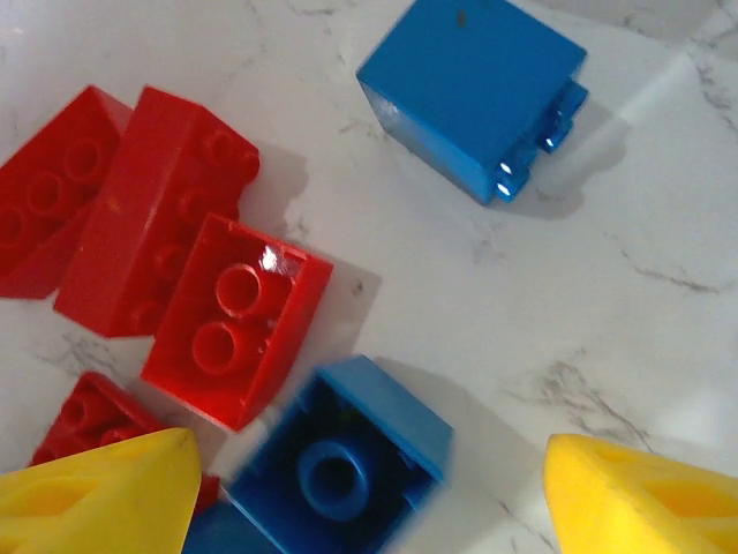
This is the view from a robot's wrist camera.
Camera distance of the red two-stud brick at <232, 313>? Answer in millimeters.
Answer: approximately 115 mm
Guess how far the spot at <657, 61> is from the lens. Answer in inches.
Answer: approximately 4.6 in
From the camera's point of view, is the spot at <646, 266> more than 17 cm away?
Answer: no
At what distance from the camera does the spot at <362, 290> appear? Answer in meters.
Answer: approximately 0.130 m
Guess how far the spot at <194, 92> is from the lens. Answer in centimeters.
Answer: approximately 14.9 cm
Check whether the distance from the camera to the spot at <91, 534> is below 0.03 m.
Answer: no
